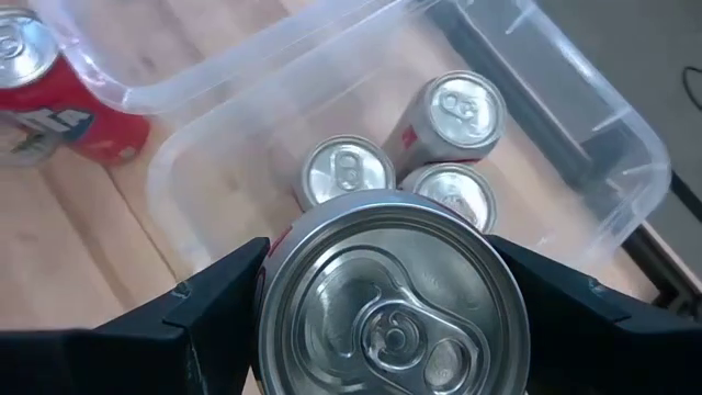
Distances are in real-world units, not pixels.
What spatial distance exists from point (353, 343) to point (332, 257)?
2.1cm

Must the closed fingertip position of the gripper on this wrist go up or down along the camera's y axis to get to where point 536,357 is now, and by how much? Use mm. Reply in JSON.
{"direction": "down", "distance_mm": 18}

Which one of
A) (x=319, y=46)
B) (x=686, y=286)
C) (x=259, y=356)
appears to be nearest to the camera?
(x=259, y=356)

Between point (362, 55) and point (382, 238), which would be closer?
point (382, 238)

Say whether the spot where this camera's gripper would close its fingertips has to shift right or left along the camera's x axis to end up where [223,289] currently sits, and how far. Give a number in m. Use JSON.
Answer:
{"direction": "left", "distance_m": 0.036}

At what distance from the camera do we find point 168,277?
0.30 m

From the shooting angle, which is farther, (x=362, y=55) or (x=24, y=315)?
(x=362, y=55)

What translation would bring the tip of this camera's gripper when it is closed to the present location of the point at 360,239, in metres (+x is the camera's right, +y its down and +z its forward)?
(-0.007, -0.008, -0.020)

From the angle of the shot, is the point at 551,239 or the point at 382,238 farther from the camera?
the point at 551,239

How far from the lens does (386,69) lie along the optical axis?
375 mm

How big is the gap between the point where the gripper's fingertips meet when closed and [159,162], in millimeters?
124

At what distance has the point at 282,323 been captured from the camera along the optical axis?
8.3 cm

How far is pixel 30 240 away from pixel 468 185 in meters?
0.34

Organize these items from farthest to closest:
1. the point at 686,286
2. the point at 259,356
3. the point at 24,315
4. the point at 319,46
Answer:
the point at 686,286 > the point at 24,315 > the point at 319,46 > the point at 259,356

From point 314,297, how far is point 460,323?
3.6 cm

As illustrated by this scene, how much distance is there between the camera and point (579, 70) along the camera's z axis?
39.5 centimetres

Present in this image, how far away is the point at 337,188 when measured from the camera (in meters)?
0.20

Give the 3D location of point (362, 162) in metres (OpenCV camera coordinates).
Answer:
(0.009, -0.020, 0.213)

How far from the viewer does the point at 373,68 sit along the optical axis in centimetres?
37.3

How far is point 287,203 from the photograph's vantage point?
326 millimetres

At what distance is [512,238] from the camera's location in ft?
1.14

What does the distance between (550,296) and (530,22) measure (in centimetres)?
44.3

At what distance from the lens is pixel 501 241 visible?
0.10 metres

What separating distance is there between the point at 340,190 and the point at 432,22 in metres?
0.29

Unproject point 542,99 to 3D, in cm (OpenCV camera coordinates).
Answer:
(21.6, -10.8, 39.1)

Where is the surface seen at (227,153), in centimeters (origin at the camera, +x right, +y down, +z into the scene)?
(-11.1, -4.0, 33.0)
